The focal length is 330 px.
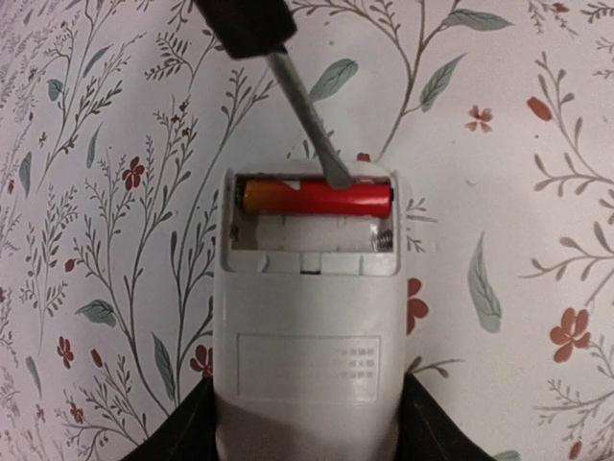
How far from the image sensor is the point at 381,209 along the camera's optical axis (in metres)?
0.09

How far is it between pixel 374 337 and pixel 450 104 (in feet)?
0.27

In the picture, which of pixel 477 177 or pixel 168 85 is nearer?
pixel 477 177

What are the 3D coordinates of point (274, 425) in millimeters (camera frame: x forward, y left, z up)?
(77, 8, -54)

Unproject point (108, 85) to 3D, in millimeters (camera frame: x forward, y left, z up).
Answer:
(147, 108, 77)

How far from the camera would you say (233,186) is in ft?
0.30

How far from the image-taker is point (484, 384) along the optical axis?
0.288ft

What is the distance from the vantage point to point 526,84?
0.09 m

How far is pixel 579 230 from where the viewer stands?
0.09 meters

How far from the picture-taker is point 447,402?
9.0 centimetres

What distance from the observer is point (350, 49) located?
113 millimetres

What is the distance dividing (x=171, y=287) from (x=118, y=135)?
80 mm

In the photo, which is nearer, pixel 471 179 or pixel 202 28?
pixel 471 179

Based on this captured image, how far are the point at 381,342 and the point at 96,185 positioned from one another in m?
0.14

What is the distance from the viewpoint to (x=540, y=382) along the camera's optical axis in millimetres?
82

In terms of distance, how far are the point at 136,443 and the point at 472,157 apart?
186 millimetres

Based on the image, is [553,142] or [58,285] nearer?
[553,142]

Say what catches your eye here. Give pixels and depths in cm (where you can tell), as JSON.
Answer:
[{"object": "yellow-handled steel-bladed screwdriver", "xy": [305, 114]}, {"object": "white plastic remote control", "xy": [307, 366], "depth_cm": 7.9}]
